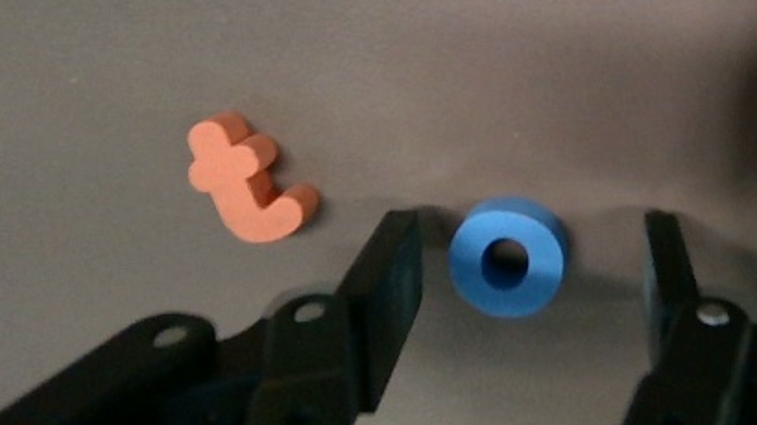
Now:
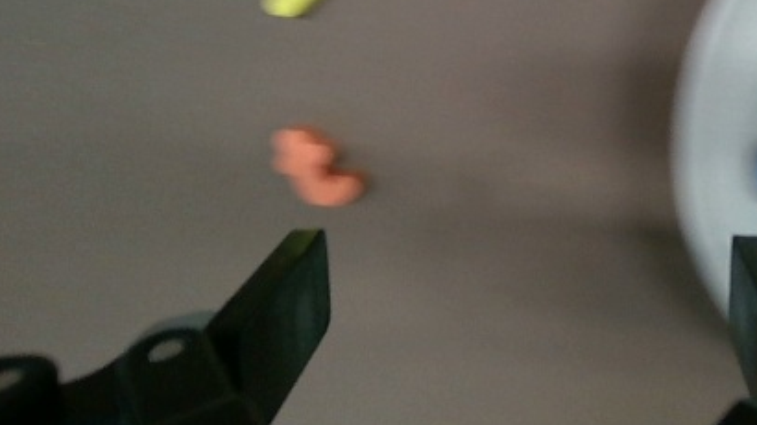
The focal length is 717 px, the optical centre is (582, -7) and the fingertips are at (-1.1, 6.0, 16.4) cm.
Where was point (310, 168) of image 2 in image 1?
[236, 183]
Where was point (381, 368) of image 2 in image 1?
out of view
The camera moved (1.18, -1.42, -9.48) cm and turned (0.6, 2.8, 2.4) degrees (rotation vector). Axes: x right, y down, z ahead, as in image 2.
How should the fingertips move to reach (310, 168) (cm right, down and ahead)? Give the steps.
Same point in image 1: (236, 183)
Lens distortion: small
Without the rotation = (236, 183) rotated by (-0.6, -2.8, -2.4) degrees = (199, 211)
Parallax in x = 199 - 310 = -111 px
Pixels from centre = 199 - 582 = -383 px
Depth = (focal length × move right - pixels from centre × move ahead) / parallax = (717 × 1.18 - (-383) × (-9.48)) / (-111) = (846.06 - 3630.84) / (-111) = -2784.78 / (-111) = 25.1 cm
Right of the camera = (x - centre x) × depth / focal length = (310 - 582) × 25.1 / 717 = -9.5 cm
Down from the camera = (y - centre y) × depth / focal length = (168 - (-7)) × 25.1 / 717 = 6.1 cm
From the fingertips = (right, down, depth) - fingertips = (-9.5, 6.1, 25.1) - (-1.1, 6.0, 16.4) = (-8.4, 0.1, 8.7) cm
Would the fingertips close on that exact spot? no
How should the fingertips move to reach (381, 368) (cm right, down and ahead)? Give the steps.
Same point in image 1: out of view, so can't triangulate
Estimated depth ≈ 25.9 cm
Right of the camera ≈ -7.4 cm
Down from the camera ≈ 13.7 cm
From the fingertips = (right, down, depth) - fingertips = (-7.4, 13.7, 25.9) - (-1.1, 6.0, 16.4) = (-6.3, 7.7, 9.5) cm
Would the fingertips close on that exact spot? no
